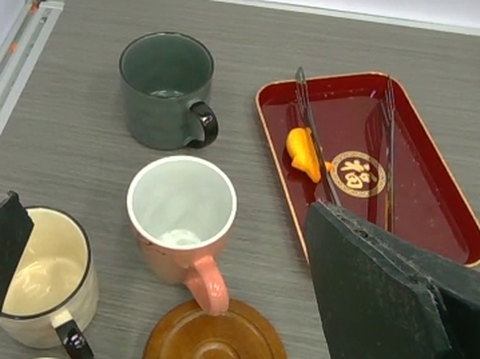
1. If a vertical line swept across the image from right to left, which would it hit last: the dark green mug seen at [166, 67] or the black handle seen at [74, 343]?
the black handle
2. Reading the image from its top edge downward, does the black handle seen at [74, 343] come after the dark green mug seen at [166, 67]?
yes
3. In top-left-origin pixel coordinates, would checking whether the y of the pink mug seen at [181, 198] is below the y of the dark green mug seen at [166, 67] numerically return true?
no
4. In the horizontal range covered by the dark green mug seen at [166, 67] and the black handle seen at [74, 343], is the dark green mug seen at [166, 67] at the right or left end?
right
5. A helper must lay a rope straight from the camera to one object. Which requires the longest rope, the black handle seen at [74, 343] or the dark green mug seen at [166, 67]?
the dark green mug
6. Would `dist(the dark green mug seen at [166, 67]) > dist(the black handle seen at [74, 343])` evaluate to true, with dist measured from the camera?
yes
